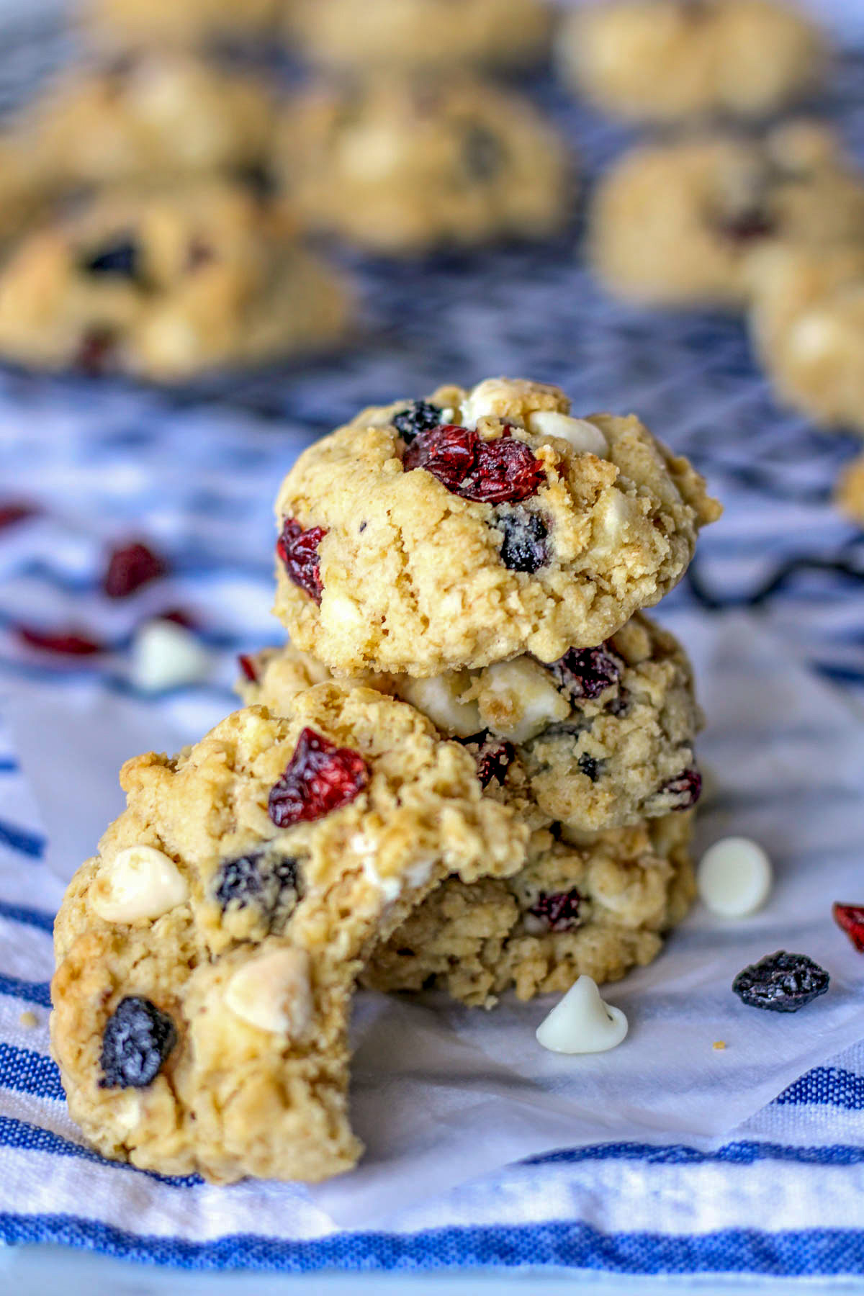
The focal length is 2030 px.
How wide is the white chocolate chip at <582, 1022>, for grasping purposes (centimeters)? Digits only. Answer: 1.0
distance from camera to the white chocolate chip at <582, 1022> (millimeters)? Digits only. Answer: 239
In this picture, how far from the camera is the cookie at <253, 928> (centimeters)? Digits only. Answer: 22.0
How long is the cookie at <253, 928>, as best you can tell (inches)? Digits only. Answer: 2.3
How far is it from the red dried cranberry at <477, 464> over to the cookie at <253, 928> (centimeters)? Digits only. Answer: 5.9
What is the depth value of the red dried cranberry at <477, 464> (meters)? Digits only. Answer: 0.234
